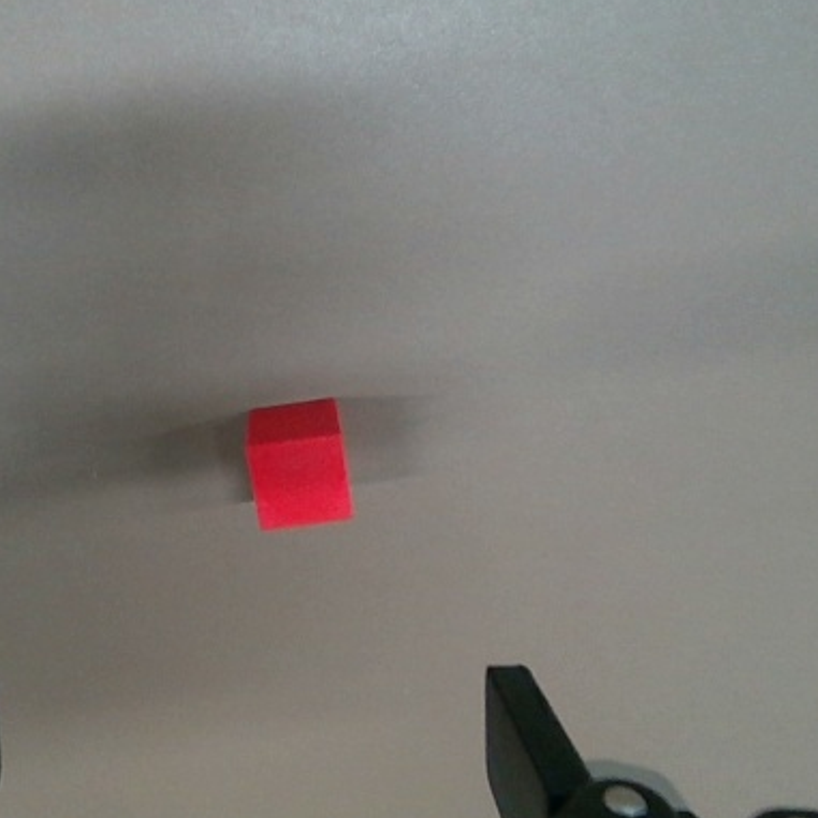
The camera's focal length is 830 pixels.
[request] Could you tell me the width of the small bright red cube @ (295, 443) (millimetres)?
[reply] 35 mm
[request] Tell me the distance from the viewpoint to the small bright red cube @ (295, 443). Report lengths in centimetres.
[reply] 29.8 cm
